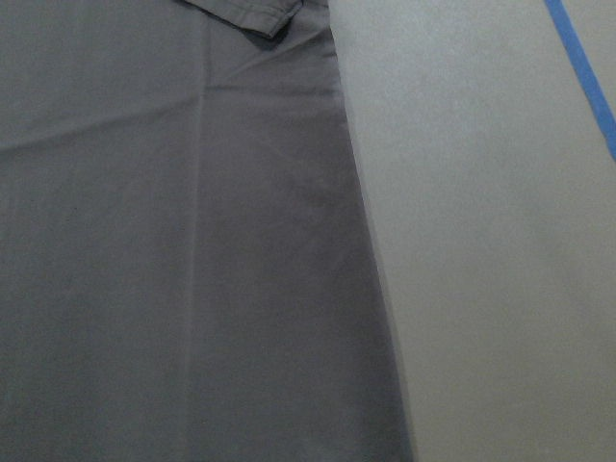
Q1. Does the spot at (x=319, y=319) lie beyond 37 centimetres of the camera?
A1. no

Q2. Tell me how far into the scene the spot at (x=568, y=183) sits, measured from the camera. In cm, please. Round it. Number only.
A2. 26

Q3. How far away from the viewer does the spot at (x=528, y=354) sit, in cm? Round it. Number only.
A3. 24

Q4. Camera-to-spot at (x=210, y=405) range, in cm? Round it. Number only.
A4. 27

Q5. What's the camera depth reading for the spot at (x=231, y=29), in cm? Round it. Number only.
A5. 36

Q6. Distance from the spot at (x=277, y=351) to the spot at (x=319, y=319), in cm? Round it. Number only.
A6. 3

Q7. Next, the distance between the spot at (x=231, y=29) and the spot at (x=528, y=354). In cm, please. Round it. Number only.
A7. 32

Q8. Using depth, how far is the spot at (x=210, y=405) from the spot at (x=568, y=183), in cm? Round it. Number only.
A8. 25

